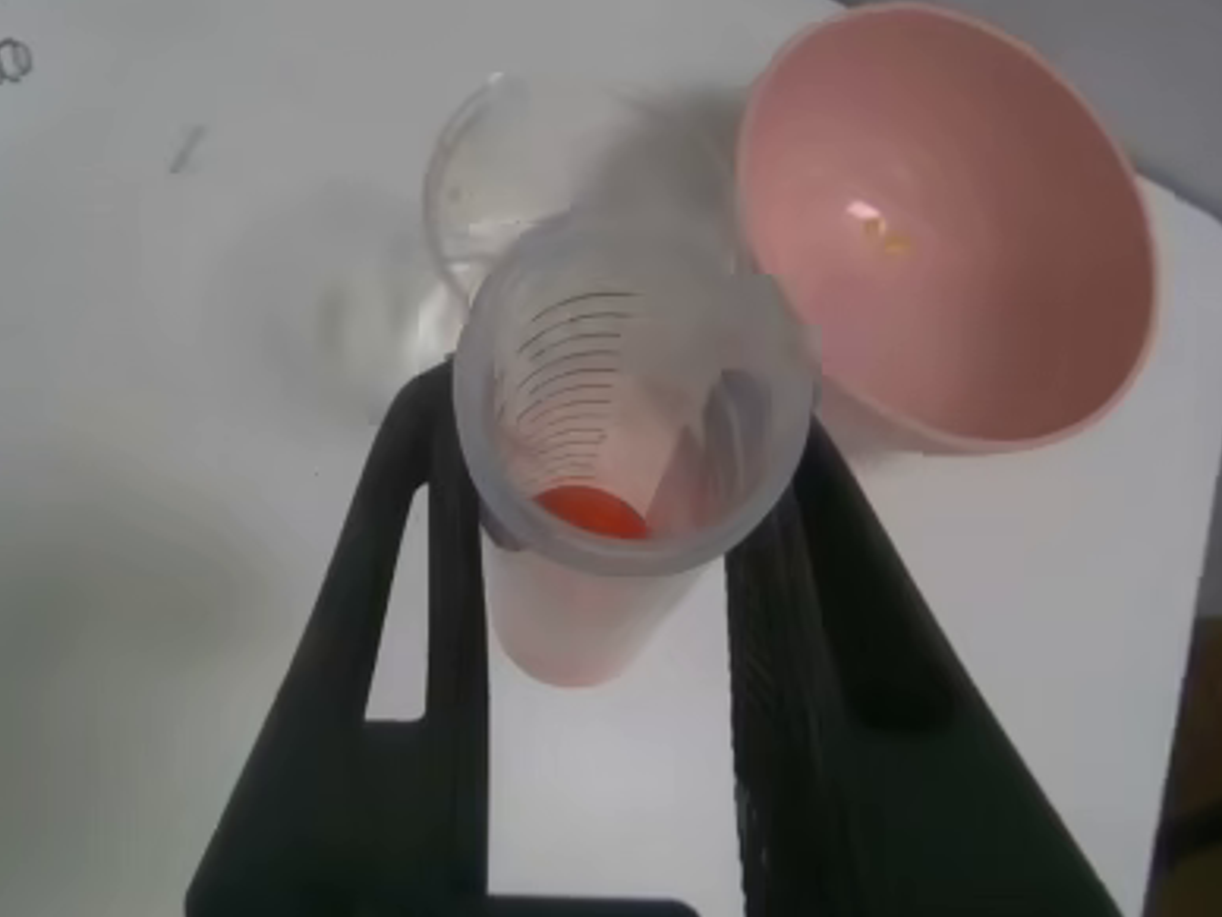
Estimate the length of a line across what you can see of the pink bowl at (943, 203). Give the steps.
True span ≈ 14.8 cm
Edge pixels: (828, 22), (1073, 430)
Span in the image = sqrt((1073 - 828)^2 + (430 - 22)^2) = 476 px
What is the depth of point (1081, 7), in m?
0.381
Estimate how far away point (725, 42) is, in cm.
39.7
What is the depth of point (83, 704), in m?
0.286
